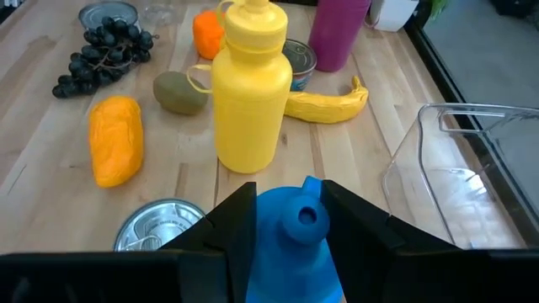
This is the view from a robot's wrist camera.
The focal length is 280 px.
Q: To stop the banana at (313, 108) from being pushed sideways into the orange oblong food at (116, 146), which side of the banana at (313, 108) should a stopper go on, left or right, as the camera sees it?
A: left
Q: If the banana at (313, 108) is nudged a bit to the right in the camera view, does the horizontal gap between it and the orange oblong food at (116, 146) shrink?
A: no
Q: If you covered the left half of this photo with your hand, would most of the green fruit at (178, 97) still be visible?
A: no
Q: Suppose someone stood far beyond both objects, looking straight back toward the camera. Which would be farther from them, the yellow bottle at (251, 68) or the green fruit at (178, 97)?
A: the yellow bottle
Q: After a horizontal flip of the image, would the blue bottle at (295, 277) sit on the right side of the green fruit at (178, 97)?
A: no
